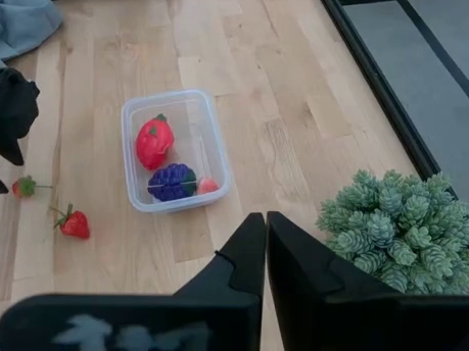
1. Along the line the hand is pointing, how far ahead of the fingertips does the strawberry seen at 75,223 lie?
246 mm
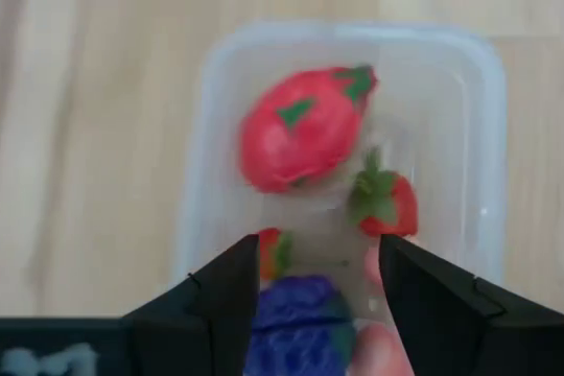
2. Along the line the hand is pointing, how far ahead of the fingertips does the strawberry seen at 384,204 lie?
39 mm
